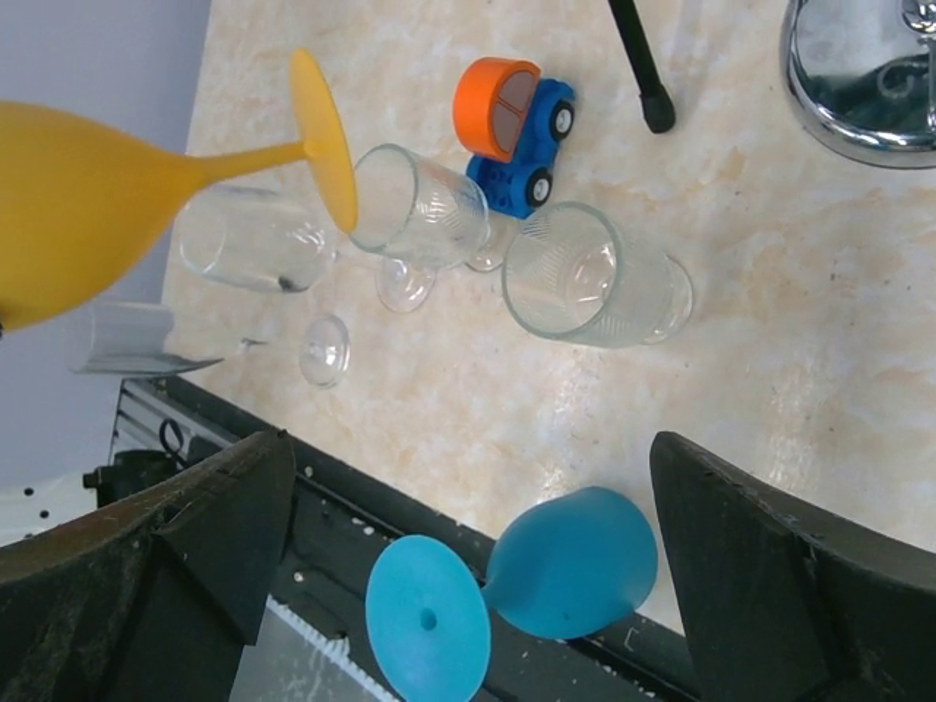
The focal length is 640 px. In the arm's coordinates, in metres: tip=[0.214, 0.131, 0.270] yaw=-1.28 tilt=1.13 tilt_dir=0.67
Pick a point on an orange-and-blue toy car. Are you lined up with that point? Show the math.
Orange-and-blue toy car: pixel (511, 103)
Spot straight below the gripper: (756, 440)
Offset right in the picture ≈ -0.122 m
Offset up in the picture ≈ 0.212 m
Picture right, in the arm's axes = (cos(yaw), sin(yaw)) = (cos(-1.28), sin(-1.28)) = (0.287, -0.958)
Picture up, in the arm's axes = (-sin(yaw), cos(yaw)) = (0.958, 0.287)
Move = offset right × picture right + offset up × picture up = -0.122 × (0.287, -0.958) + 0.212 × (0.958, 0.287) = (0.168, 0.178) m
Goal = tip + move = (0.214, 0.131) + (0.168, 0.178) = (0.382, 0.309) m
Length of the move = √(0.168² + 0.178²) = 0.245 m
Lined up (within 0.02 m)? 0.245 ≥ 0.02, so no
